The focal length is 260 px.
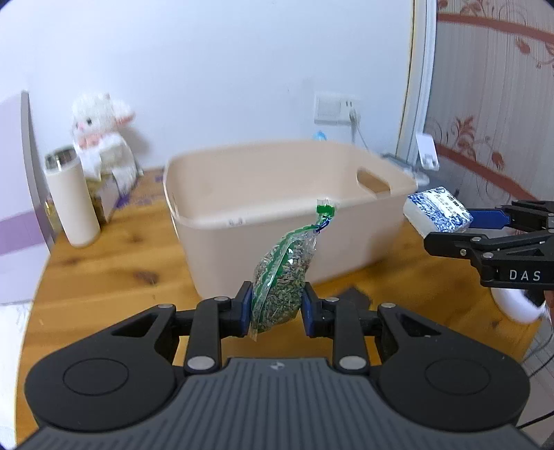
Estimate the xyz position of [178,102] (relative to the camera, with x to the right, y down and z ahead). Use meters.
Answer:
(-0.244, -0.300, 0.548)

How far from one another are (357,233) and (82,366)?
0.267 m

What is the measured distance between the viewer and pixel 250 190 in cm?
41.8

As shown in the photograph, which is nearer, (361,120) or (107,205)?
(107,205)

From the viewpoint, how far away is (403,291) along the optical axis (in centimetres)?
30.0

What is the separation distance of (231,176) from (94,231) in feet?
0.831

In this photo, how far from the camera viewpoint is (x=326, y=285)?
309 mm

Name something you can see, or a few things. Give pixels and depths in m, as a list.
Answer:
- cream tumbler (73, 200): 0.299 m
- pack (438, 210): 0.184 m
- white plush toy (102, 138): 0.417 m
- beige tub (242, 221): 0.204 m

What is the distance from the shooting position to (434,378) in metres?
0.047

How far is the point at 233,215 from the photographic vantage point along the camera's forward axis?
0.422 metres

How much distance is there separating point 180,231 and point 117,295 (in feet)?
0.511

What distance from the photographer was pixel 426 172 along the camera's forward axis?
2.519 feet

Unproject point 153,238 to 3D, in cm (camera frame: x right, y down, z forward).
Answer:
(-19.5, 2.0, 37.0)

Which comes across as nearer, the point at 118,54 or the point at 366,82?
the point at 118,54

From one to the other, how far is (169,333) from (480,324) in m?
0.358

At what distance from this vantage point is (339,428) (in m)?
0.038

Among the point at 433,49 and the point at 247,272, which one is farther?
the point at 433,49

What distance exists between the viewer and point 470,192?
70.7cm
